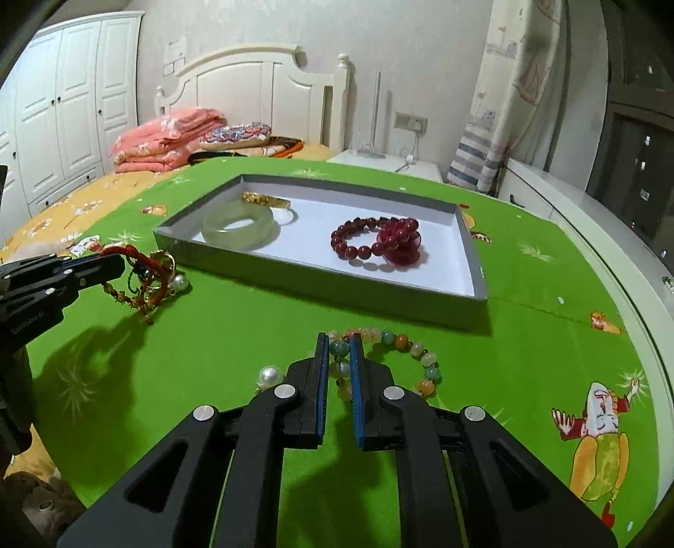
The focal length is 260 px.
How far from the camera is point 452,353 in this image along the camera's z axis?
0.162 metres

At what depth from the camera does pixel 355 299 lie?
18.4cm

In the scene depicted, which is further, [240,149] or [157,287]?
[240,149]

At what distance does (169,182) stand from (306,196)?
0.313 m

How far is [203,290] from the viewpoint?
0.195 meters

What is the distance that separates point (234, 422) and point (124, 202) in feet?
1.606

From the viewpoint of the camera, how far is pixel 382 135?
125.4 cm

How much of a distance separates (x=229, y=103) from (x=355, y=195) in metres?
1.594

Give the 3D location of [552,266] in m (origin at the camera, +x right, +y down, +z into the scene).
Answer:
(0.284, -0.017, 0.260)

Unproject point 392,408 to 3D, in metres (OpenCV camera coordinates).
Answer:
(0.017, 0.040, 0.072)

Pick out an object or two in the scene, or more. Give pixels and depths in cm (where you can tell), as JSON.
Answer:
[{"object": "loose pearl earring", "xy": [270, 374], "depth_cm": 13.4}, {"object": "tray", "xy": [320, 280], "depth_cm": 18.1}, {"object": "pastel bead bracelet", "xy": [429, 360]}, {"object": "gold bracelet", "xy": [266, 199]}, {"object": "jade bangle", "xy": [240, 226]}]

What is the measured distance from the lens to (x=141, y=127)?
3.443 feet

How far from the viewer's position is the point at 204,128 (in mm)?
1214

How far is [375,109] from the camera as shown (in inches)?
46.06

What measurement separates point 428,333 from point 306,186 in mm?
239

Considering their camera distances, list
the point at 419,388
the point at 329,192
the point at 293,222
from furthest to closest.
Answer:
the point at 329,192 → the point at 293,222 → the point at 419,388

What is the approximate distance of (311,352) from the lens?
0.158 metres

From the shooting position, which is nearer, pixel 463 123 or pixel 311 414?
pixel 311 414
